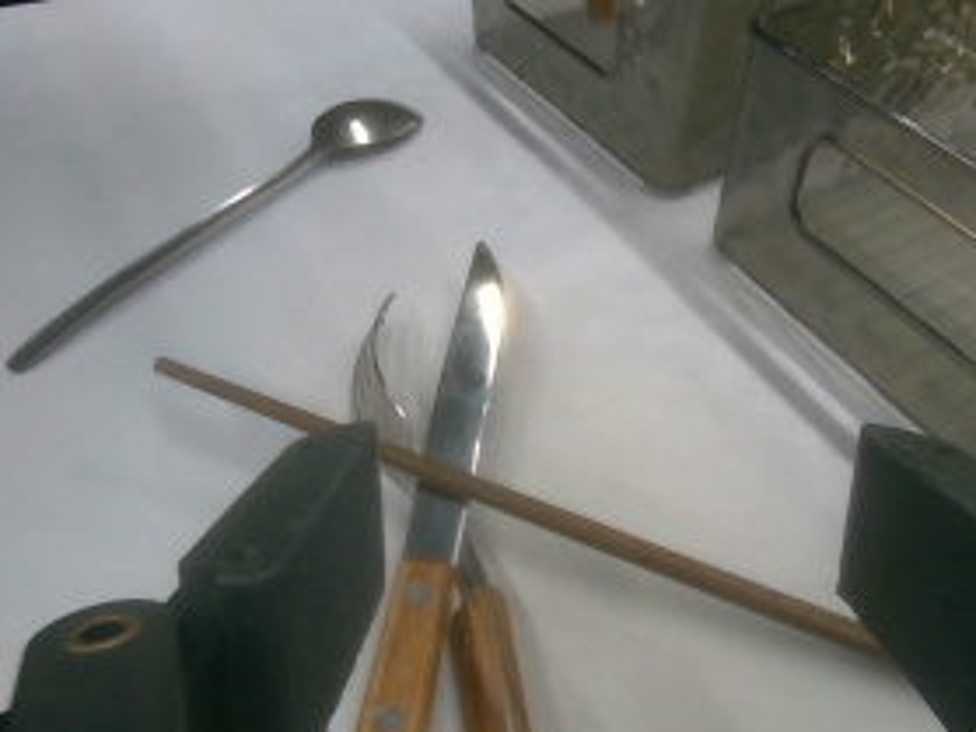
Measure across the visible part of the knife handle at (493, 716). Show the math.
Actual size ≈ 1.2 cm
Edges: (468, 721), (526, 710)
Size in the image = √((526 − 468)² + (721 − 710)²) = 59 px
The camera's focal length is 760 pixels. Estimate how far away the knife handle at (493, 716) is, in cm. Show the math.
Distance = focal length × actual size / size in the image = 760 × 1.2 / 59 = 15.5 cm
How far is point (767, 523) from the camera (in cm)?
20.1
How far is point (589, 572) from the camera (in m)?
0.191
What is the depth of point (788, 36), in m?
0.220
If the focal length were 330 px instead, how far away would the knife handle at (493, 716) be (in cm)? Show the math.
Distance = focal length × actual size / size in the image = 330 × 1.2 / 59 = 6.7 cm
